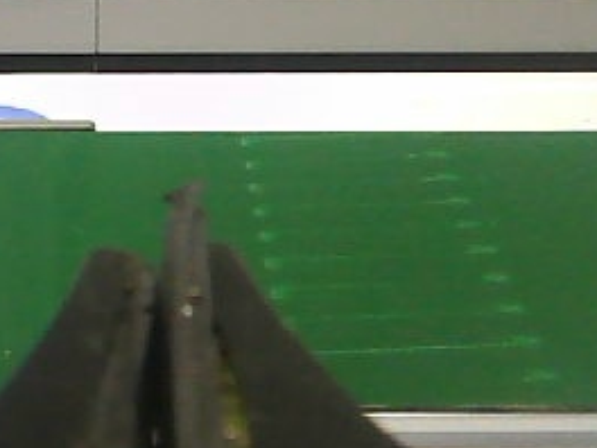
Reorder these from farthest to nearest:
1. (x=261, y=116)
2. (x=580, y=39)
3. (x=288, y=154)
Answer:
(x=580, y=39)
(x=261, y=116)
(x=288, y=154)

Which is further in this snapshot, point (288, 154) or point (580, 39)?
point (580, 39)

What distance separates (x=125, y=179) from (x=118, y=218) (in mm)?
24

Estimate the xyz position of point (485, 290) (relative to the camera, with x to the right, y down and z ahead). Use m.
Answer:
(0.061, 0.021, 0.385)

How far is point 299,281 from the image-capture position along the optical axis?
1.244 feet

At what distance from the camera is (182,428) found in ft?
0.290

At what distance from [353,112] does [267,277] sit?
0.230 m

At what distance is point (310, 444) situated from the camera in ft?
0.265

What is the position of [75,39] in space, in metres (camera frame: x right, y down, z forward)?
(-0.122, -0.101, 0.599)

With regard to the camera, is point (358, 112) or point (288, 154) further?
point (358, 112)

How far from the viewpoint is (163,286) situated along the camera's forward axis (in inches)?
4.47

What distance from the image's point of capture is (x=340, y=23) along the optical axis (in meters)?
0.610

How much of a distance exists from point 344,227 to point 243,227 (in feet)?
0.119

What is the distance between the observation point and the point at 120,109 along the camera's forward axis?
1.903 feet

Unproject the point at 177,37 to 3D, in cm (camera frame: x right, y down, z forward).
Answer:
(-6.6, -10.3, 60.6)

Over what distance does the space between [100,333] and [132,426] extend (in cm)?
1.1

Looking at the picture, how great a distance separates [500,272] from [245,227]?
3.45 inches

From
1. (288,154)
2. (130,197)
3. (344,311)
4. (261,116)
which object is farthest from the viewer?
(261,116)

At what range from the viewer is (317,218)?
409mm

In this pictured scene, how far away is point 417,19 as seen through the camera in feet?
2.011

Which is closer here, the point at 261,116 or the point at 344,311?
the point at 344,311

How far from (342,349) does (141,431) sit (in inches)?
10.36

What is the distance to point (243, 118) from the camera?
1.908 ft
